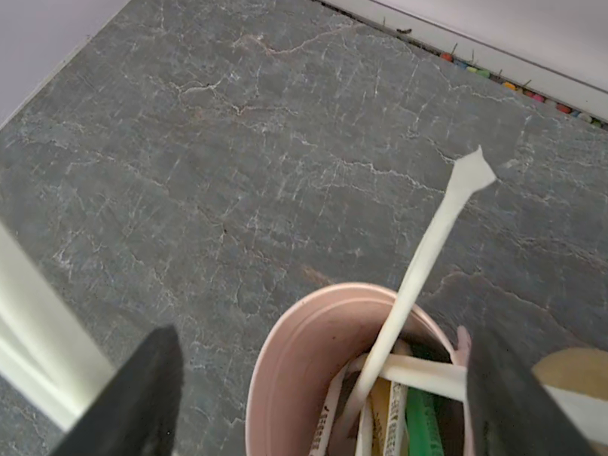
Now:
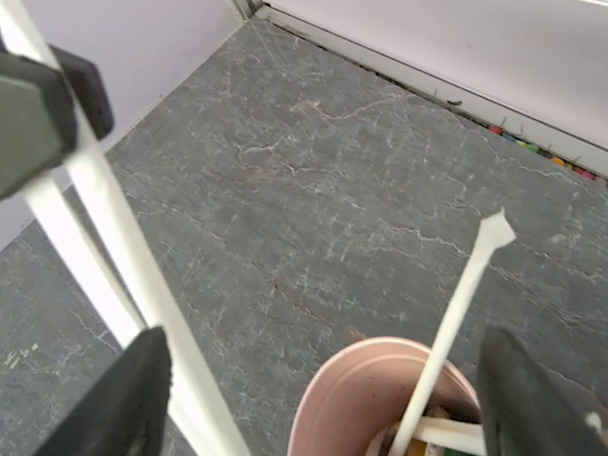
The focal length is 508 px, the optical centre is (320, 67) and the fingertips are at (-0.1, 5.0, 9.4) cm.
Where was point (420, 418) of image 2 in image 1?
[385, 360]
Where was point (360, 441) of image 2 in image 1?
[321, 382]
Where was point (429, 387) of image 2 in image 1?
[395, 332]
